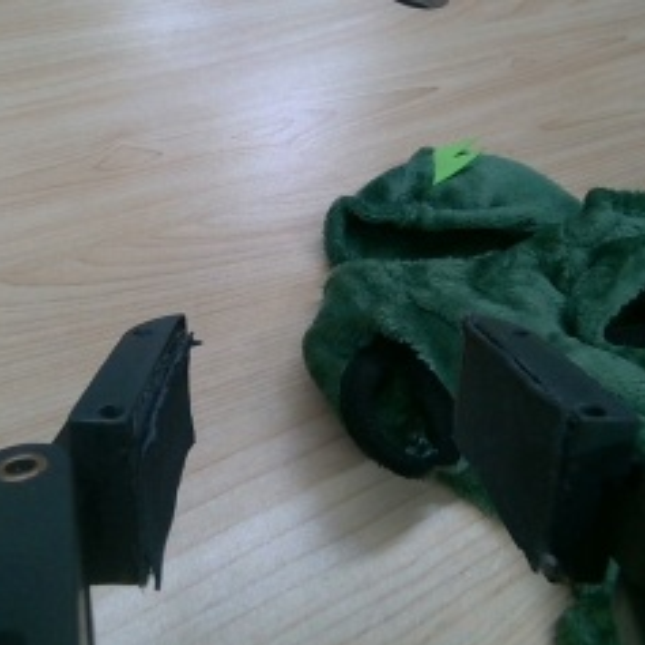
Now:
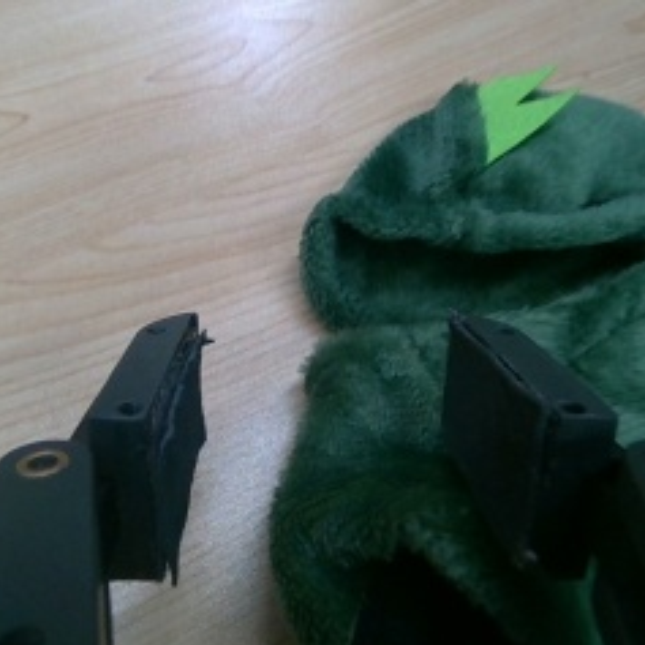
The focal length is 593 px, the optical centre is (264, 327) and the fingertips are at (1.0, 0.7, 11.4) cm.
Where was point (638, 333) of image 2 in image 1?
[513, 273]
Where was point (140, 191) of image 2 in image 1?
[227, 197]
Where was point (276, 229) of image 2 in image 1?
[308, 223]
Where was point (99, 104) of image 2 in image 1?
[203, 149]
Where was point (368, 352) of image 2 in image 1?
[361, 272]
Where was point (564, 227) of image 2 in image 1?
[472, 216]
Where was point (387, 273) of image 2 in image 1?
[374, 243]
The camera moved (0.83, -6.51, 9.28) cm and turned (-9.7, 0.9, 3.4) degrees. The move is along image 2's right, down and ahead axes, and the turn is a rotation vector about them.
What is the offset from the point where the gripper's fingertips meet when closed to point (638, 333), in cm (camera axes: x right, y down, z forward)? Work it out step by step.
Match in image 1: (513, 273)
Lens distortion: small
Without the rotation = (513, 273) rotated by (9.7, -0.9, -3.4) degrees = (503, 155)
Parallax in y = 155 − 333 = -178 px
Pixels from centre = 155 − 327 = -172 px
Depth = (focal length × move down − pixels from centre × move ahead) ÷ parallax = (593 × (-6.51) − (-172) × 9.28) ÷ (-178) = (-3860.43 − (-1596.16)) ÷ (-178) = -2264.27 ÷ (-178) = 12.7 cm
Right of the camera = (x − centre x) × depth ÷ focal length = (638 − 264) × 12.7 ÷ 593 = 8.0 cm
Down from the camera = (y − centre y) × depth ÷ focal length = (333 − 327) × 12.7 ÷ 593 = 0.1 cm
From the fingertips = (right, down, depth) − fingertips = (8.0, 0.1, 12.7) − (1.0, 0.7, 11.4) = (7.0, -0.6, 1.3) cm
Is that point where the fingertips would close? no
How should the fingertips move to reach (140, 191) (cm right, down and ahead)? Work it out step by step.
Match in image 1: (227, 197)
Lens distortion: small
Without the rotation = (227, 197) rotated by (9.7, -0.9, -3.4) degrees = (204, 89)
Parallax in y = 89 − 191 = -102 px
Pixels from centre = 89 − 327 = -238 px
Depth = (focal length × move down − pixels from centre × move ahead) ÷ parallax = (593 × (-6.51) − (-238) × 9.28) ÷ (-102) = (-3860.43 − (-2208.64)) ÷ (-102) = -1651.79 ÷ (-102) = 16.2 cm
Right of the camera = (x − centre x) × depth ÷ focal length = (140 − 264) × 16.2 ÷ 593 = -3.4 cm
Down from the camera = (y − centre y) × depth ÷ focal length = (191 − 327) × 16.2 ÷ 593 = -3.7 cm
From the fingertips = (right, down, depth) − fingertips = (-3.4, -3.7, 16.2) − (1.0, 0.7, 11.4) = (-4.4, -4.4, 4.8) cm
Is that point where the fingertips would close? no
